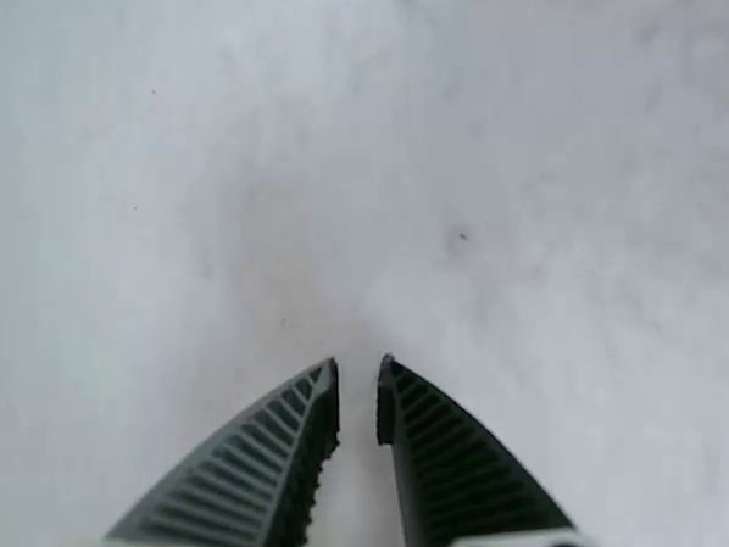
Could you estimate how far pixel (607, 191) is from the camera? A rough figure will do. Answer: 12 centimetres
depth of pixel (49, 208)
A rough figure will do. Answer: 21 centimetres
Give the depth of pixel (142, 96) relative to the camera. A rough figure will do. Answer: 19 centimetres
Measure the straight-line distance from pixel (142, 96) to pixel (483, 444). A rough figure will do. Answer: 16 centimetres
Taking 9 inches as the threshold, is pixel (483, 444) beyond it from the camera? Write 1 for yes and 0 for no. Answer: 0
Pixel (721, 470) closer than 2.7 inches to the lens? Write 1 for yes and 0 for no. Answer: 0
